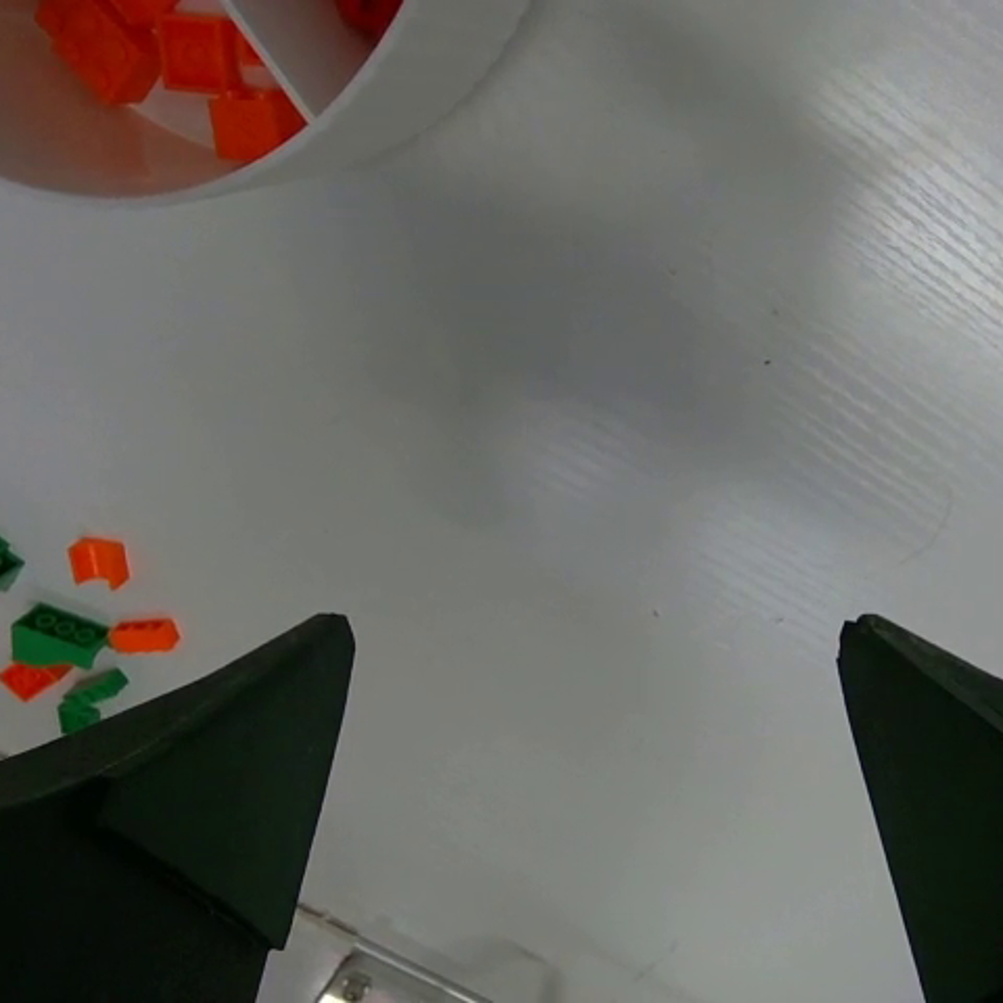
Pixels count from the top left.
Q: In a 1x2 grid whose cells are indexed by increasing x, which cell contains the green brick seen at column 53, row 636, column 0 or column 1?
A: column 0
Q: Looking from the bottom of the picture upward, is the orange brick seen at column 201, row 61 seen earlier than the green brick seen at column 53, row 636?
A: no
